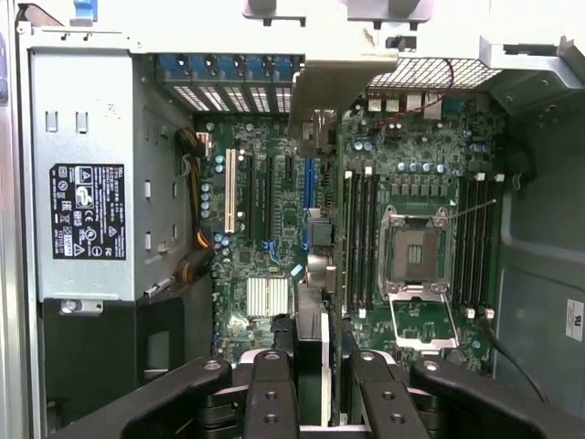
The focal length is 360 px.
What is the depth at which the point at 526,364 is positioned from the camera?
33.6 cm

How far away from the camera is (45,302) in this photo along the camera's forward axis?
0.24m

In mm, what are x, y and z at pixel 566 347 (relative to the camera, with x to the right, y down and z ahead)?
(223, 101, 289)

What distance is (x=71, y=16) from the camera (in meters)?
0.24

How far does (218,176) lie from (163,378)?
29.6 cm

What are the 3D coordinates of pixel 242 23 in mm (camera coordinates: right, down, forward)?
(-53, -217, 386)

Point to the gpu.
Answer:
(334, 82)

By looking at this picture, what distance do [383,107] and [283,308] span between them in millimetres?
233

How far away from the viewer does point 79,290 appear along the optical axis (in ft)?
0.80

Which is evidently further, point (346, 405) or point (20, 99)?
point (20, 99)

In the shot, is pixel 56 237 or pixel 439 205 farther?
pixel 439 205

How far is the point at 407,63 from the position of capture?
10.96 inches

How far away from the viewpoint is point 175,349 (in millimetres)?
274

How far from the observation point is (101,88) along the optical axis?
0.762 ft

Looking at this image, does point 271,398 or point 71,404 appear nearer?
point 271,398

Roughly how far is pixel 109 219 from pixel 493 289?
37.7cm

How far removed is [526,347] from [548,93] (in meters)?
0.23

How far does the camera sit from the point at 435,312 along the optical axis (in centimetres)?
38.9
